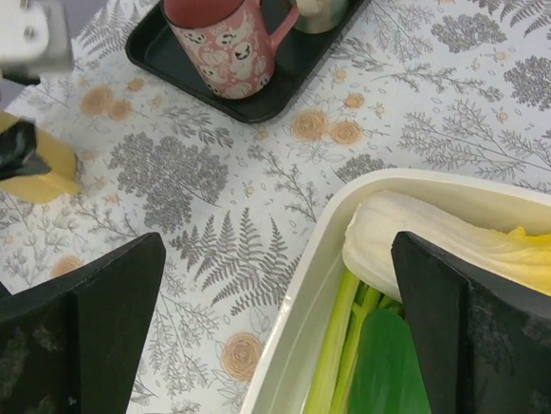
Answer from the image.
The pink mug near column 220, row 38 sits 0.281 m from the gripper's fingertips.
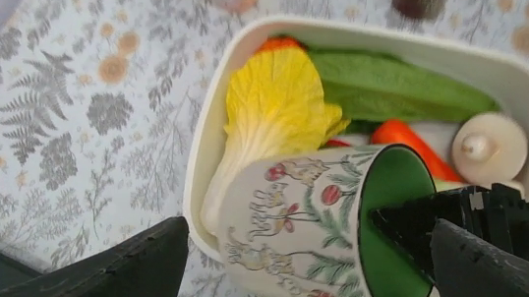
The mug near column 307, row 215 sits 0.076 m from the gripper's fingertips.
